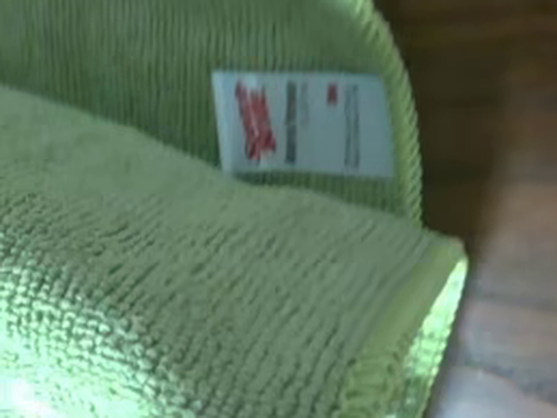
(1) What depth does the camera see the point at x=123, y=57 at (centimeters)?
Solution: Around 16.5 cm.
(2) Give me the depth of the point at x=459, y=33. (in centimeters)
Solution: Around 14.3 cm.
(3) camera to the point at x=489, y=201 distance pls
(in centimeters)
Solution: Around 14.6 cm.
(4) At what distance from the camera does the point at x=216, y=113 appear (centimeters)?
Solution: Around 15.8 cm.
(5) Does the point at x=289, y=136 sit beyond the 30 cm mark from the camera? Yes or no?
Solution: No.
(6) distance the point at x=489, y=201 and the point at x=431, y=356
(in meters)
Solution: Around 0.035 m.
